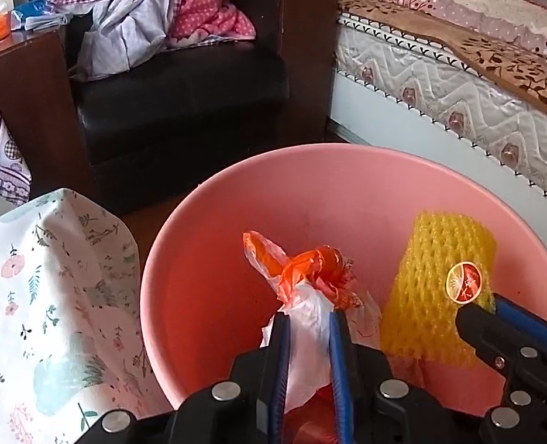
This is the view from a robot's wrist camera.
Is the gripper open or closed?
The gripper is slightly open, with a narrow gap between its fingers.
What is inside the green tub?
The tub is pink, not green, and it holds crumpled plastic and a bumpy yellow item.
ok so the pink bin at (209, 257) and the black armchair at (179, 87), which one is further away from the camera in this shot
the black armchair
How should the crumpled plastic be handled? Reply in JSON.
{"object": "crumpled plastic", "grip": "pinch a bunched fold", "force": "light but firm", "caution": "lift slowly to avoid tearing or snagging"}
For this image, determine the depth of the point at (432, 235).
about 170 mm
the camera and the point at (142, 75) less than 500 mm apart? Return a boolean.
false
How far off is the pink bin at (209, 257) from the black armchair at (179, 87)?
about 719 mm
